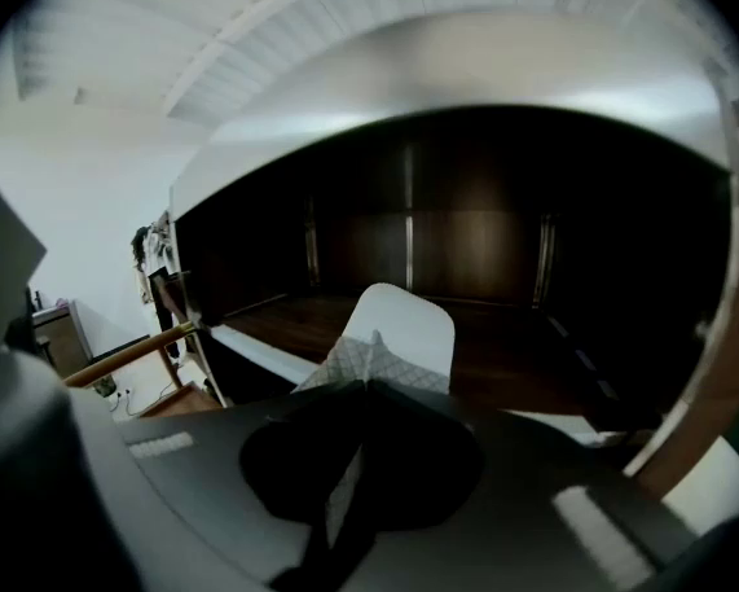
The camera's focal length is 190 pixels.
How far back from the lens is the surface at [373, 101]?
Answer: The surface at [373, 101] sits about 0.082 metres away.
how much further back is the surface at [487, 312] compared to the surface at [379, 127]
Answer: 0.314 metres behind.
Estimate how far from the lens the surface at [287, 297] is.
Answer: Roughly 0.554 metres.
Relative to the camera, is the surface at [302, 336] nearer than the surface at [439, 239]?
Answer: yes
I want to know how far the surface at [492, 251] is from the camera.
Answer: Around 0.434 metres.
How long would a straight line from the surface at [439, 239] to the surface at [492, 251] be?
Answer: Estimated: 0.139 metres.
